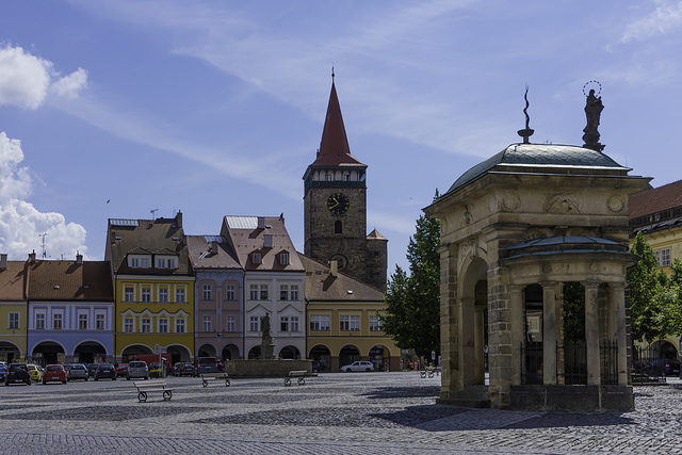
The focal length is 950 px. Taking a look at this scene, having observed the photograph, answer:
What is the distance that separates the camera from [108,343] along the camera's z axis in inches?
3142

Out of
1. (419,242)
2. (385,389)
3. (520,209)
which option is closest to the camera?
(520,209)

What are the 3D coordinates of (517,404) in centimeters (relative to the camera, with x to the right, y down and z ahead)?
(404, 406, 2186)

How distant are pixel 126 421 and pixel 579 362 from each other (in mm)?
10619

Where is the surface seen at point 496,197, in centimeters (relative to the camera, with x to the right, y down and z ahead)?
(370, -71, 2272)

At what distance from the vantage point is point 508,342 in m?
22.5

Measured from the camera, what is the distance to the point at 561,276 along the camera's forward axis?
21.5 meters

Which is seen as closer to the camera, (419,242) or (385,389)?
(385,389)

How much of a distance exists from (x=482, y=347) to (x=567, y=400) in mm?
5156

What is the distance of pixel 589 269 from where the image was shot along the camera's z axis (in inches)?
839

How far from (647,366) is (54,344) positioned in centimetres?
5077

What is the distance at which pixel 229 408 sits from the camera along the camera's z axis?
25.0m

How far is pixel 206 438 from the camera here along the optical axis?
16594 millimetres

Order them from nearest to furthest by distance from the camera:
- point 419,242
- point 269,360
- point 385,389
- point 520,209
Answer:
point 520,209 < point 385,389 < point 419,242 < point 269,360

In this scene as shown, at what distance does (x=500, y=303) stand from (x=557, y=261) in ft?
6.11

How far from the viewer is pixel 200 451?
1448 centimetres

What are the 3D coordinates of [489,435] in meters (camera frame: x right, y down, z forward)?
(2.56, 3.58, 16.44)

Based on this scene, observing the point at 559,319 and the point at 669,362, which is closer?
the point at 559,319

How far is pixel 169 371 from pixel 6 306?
14.5m

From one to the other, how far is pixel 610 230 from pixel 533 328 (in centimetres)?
376

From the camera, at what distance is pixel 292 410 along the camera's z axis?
77.9ft

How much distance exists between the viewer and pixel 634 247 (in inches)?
2106

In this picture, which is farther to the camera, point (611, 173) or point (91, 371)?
point (91, 371)
